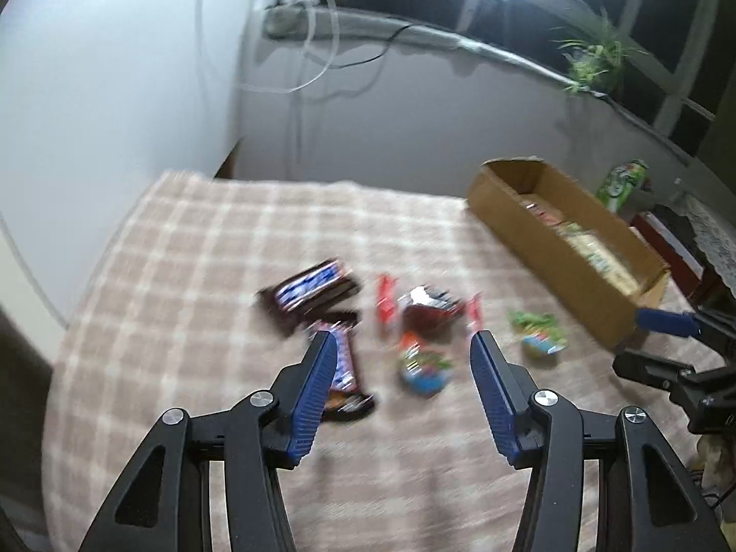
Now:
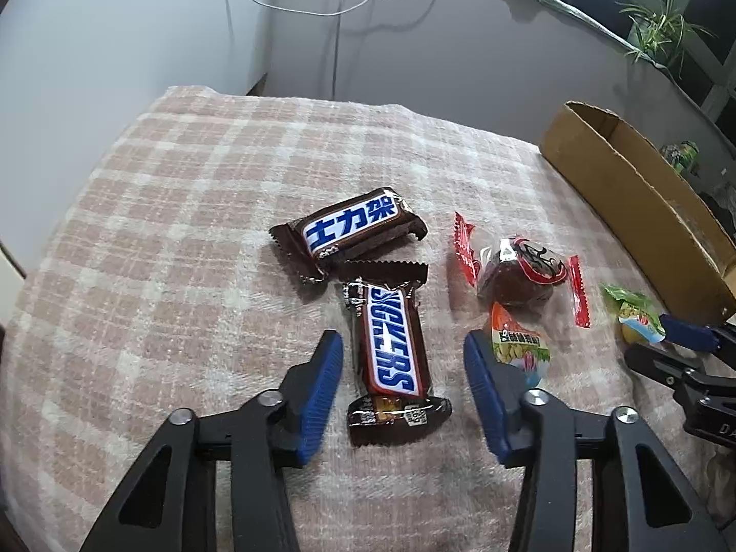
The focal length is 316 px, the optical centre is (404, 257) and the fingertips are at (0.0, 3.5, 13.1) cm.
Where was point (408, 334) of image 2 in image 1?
[348, 356]
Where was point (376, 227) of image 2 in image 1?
[325, 287]
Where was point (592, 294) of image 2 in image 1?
[498, 320]
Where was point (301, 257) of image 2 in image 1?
[278, 310]
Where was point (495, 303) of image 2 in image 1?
[407, 332]
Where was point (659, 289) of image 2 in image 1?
[574, 309]
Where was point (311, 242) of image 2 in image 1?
[284, 301]
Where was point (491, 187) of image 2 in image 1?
[416, 246]
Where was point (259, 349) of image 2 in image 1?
[256, 369]
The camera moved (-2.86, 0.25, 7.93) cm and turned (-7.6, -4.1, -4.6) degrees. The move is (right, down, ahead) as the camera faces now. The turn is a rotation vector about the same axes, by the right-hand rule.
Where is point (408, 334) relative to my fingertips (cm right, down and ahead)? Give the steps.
Match in image 1: (348, 356)
Lens distortion: too large to triangulate
Estimated depth ≈ 12.3 cm
Right of the camera = (x - centre x) * depth / focal length = (408 - 404) * 12.3 / 316 = 0.2 cm
Down from the camera = (y - centre y) * depth / focal length = (334 - 257) * 12.3 / 316 = 3.0 cm
From the fingertips = (right, down, depth) - fingertips = (0.2, 3.0, 12.3) - (0.0, 3.5, 13.1) = (0.2, -0.5, -0.8) cm
If I closed now, would that point be between the fingertips? yes
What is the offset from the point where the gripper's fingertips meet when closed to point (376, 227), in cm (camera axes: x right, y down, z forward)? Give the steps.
Match in image 1: (325, 287)
Lens distortion: small
Corrected for the turn = (325, 287) rotated by (7.6, 4.1, 4.6) degrees = (348, 239)
Parallax in x = 348 - 376 = -28 px
Pixels from centre = 348 - 404 = -56 px
Depth = (focal length * move right - pixels from centre * move ahead) / parallax = (316 * (-2.86) - (-56) * 7.93) / (-28) = (-903.76 - (-444.08)) / (-28) = -459.68 / (-28) = 16.4 cm
Right of the camera = (x - centre x) * depth / focal length = (376 - 404) * 16.4 / 316 = -1.5 cm
Down from the camera = (y - centre y) * depth / focal length = (227 - 257) * 16.4 / 316 = -1.6 cm
From the fingertips = (right, down, depth) - fingertips = (-1.5, -1.6, 16.4) - (0.0, 3.5, 13.1) = (-1.5, -5.1, 3.3) cm
If I closed now, would that point be between the fingertips? no
